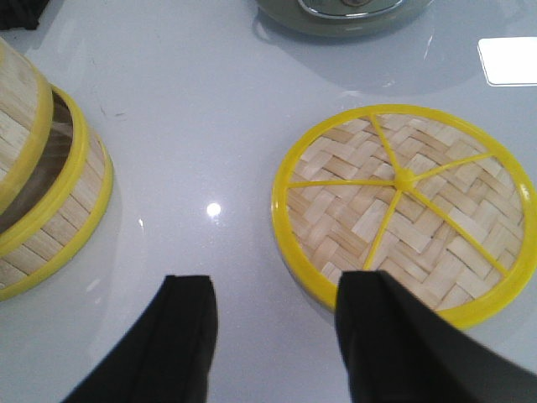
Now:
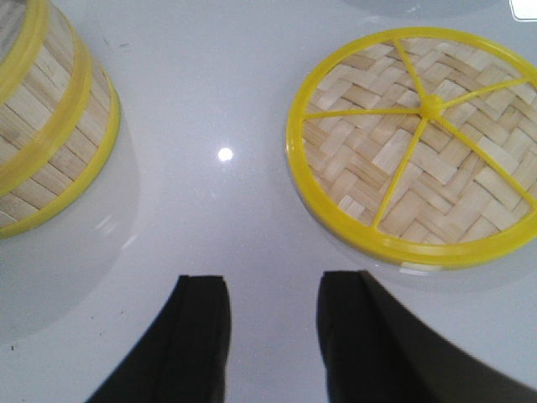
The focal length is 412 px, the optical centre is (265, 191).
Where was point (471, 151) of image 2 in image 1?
[444, 221]
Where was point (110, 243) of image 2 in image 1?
[96, 309]
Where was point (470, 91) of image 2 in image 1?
[440, 164]
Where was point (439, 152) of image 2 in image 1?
[413, 222]
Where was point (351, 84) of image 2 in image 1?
[332, 156]
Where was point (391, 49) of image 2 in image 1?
[367, 124]
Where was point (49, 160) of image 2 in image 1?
[42, 227]
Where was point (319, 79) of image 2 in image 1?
[302, 150]
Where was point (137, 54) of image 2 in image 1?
[131, 123]
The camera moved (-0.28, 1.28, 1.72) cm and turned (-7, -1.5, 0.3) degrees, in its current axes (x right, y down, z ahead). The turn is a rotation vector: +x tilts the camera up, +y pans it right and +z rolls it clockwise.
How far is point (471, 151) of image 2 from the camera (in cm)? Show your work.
Same point in image 1: (444, 221)
Lens distortion: small
Corrected for the turn = (444, 221) rotated by (7, 1.5, -0.3) degrees = (457, 170)
Disparity in y = 170 - 151 = 19 px
Pixels from centre = 170 - 191 = -21 px
Depth = (focal length * move down - pixels from centre * move ahead) / disparity = (412 * 1.28 - (-21) * 1.72) / 19 = (527.36 - (-36.12)) / 19 = 563.48 / 19 = 29.7 cm
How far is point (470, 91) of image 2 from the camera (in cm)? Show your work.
Same point in image 1: (440, 164)
Lens distortion: small
Corrected for the turn = (440, 164) rotated by (7, 1.5, -0.3) degrees = (456, 111)
Disparity in y = 111 - 91 = 20 px
Pixels from centre = 111 - 191 = -80 px
Depth = (focal length * move down - pixels from centre * move ahead) / disparity = (412 * 1.28 - (-80) * 1.72) / 20 = (527.36 - (-137.6)) / 20 = 664.96 / 20 = 33.2 cm
